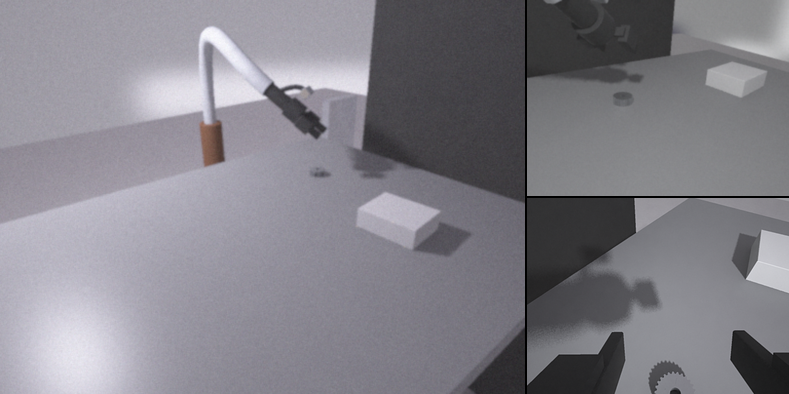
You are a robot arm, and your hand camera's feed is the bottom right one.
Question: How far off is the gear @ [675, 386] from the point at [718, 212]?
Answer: 51.3 cm.

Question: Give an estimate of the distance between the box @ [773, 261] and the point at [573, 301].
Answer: 33.3 cm.

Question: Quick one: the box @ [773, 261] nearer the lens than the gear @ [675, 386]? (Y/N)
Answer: N.

